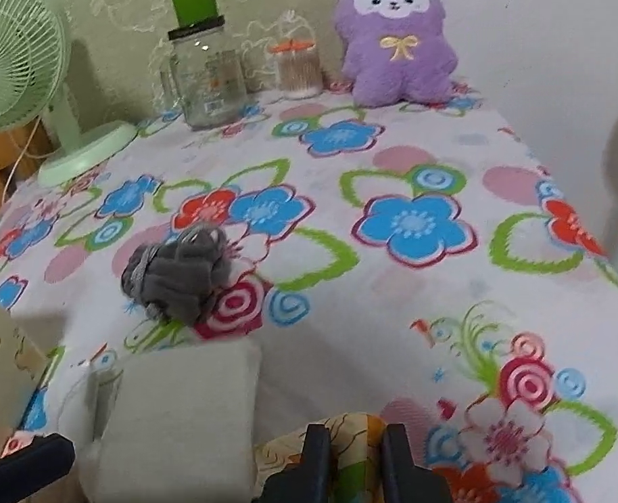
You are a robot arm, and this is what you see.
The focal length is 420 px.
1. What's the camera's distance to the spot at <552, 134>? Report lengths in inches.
24.0 in
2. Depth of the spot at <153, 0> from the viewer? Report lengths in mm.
533 mm
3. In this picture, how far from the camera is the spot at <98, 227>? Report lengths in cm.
36.9 cm
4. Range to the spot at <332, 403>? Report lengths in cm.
17.8 cm
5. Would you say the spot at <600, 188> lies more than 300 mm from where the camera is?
yep
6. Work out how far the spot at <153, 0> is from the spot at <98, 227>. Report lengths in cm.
40.6 cm
